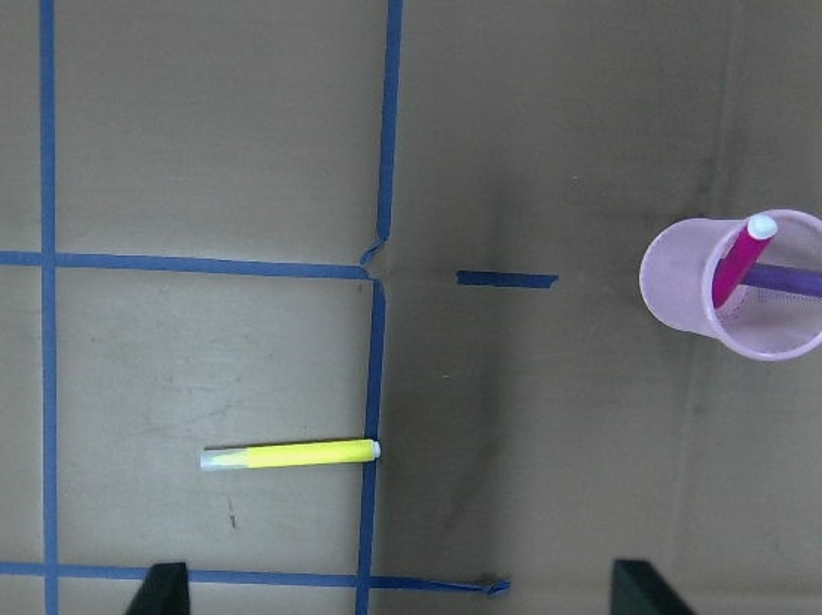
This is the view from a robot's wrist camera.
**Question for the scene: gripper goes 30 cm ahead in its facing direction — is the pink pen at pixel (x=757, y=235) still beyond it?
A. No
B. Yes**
A. No

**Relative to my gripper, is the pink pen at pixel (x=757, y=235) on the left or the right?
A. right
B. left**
A. right

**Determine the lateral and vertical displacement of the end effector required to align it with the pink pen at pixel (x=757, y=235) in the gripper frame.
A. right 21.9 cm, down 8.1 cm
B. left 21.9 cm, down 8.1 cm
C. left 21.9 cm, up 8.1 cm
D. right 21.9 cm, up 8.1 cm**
D. right 21.9 cm, up 8.1 cm

